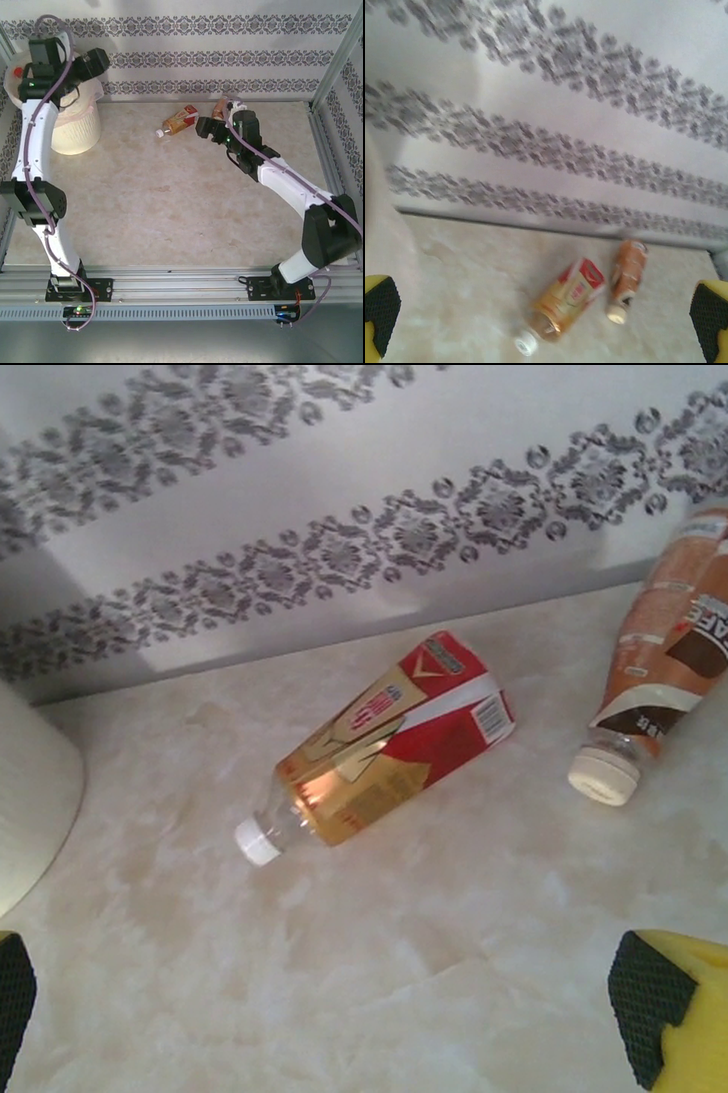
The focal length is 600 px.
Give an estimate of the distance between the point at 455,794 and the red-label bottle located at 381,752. 63 mm.
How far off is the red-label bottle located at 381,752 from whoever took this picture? 341 mm.
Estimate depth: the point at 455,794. 373 mm.
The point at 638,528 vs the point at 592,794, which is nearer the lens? The point at 592,794.
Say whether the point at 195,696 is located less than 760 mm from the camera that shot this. Yep.
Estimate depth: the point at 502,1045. 283 mm.
